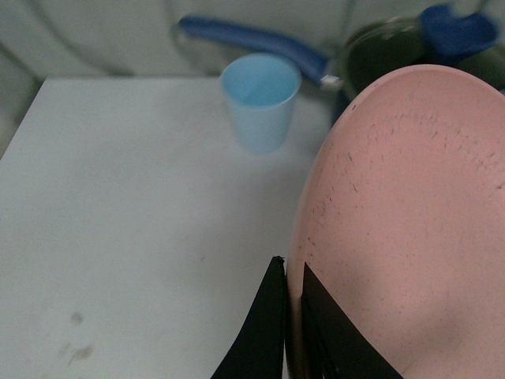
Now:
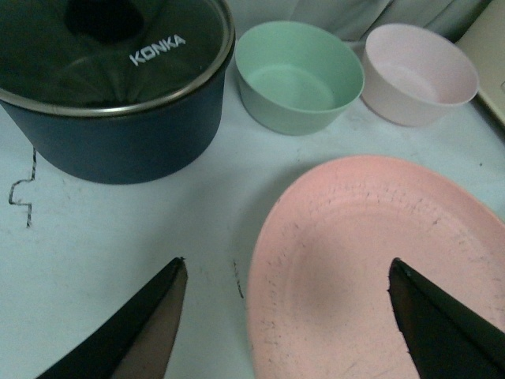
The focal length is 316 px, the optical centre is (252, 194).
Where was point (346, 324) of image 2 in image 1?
out of view
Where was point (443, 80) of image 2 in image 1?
out of view
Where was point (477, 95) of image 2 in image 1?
out of view
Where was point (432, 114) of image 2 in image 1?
out of view
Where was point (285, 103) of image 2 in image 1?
out of view
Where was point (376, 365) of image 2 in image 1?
out of view
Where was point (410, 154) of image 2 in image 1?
out of view
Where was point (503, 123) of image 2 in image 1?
out of view
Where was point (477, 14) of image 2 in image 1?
out of view
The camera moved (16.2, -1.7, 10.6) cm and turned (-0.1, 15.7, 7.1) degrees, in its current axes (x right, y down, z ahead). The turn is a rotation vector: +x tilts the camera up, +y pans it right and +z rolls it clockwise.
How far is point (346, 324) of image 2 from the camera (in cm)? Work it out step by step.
In image 1: out of view, so can't triangulate
Depth: about 21.0 cm
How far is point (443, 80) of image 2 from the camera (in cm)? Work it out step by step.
In image 1: out of view, so can't triangulate
Depth: about 34.1 cm
